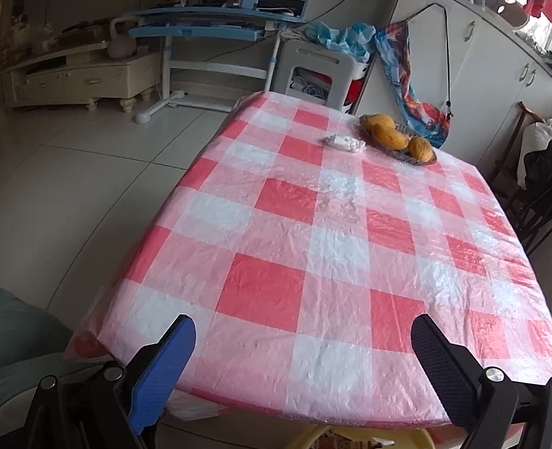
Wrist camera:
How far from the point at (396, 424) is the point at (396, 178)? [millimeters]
My estimate is 308 millimeters.

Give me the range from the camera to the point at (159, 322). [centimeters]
15.5 centimeters, roughly.

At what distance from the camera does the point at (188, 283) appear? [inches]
About 7.1 inches.

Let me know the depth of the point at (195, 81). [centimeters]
Close to 140.8 centimeters.

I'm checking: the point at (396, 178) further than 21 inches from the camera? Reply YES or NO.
NO

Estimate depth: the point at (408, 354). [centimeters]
Roughly 16.7 centimeters.

